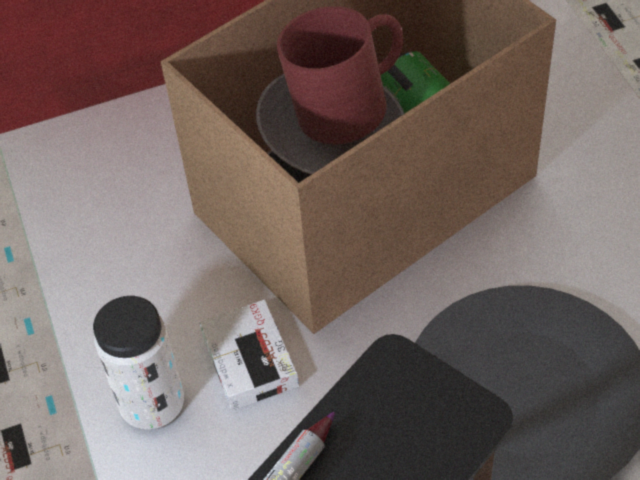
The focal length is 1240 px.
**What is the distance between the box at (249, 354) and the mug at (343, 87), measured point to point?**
~10.3 inches.

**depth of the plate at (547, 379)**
~45.3 inches.

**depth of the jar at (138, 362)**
~41.4 inches.

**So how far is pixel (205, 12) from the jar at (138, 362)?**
~31.1 inches.

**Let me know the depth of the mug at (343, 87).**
~43.5 inches.

